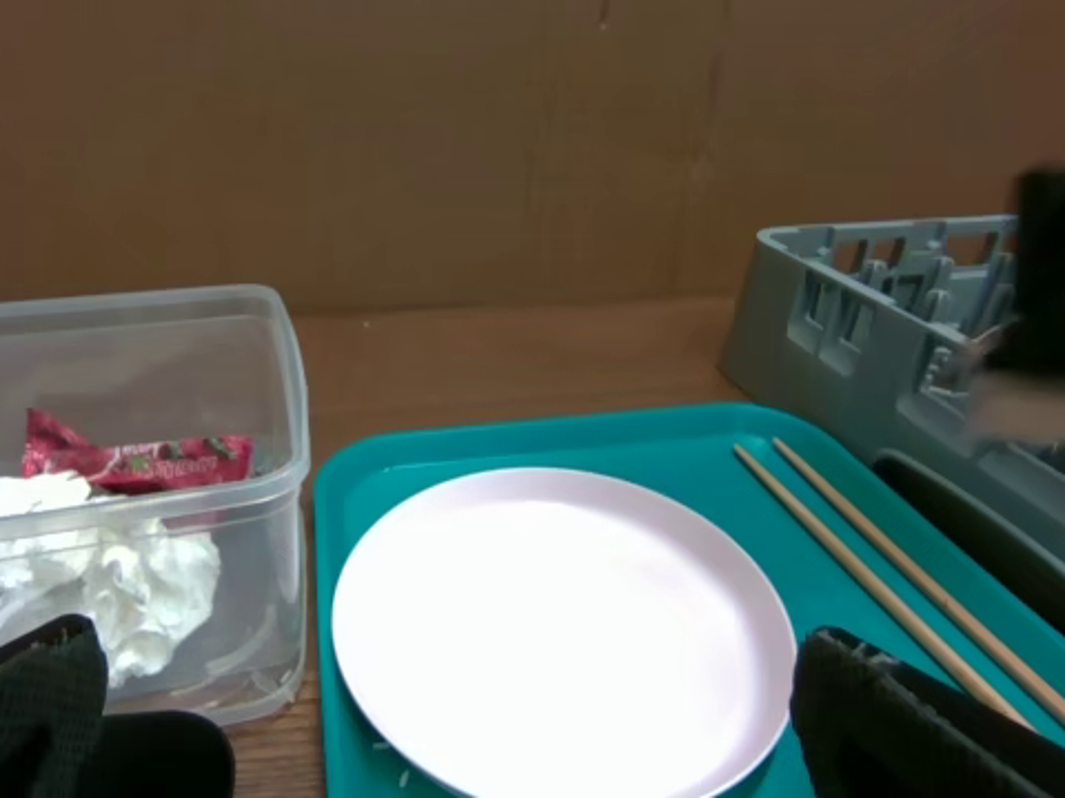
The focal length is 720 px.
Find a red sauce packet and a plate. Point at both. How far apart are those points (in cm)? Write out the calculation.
Red sauce packet: at (132, 468), depth: about 34.2 cm
Plate: at (566, 639), depth: about 30.2 cm
Gap across the image: about 21.2 cm
Depth gap = 34.2 - 30.2 = 4.0 cm
Distance = sqrt(gap across the image^2 + depth gap^2) = sqrt(21.2^2 + 4.0^2) = 21.6 cm
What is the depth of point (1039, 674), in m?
0.293
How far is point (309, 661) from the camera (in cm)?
29.9
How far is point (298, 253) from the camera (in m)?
0.586
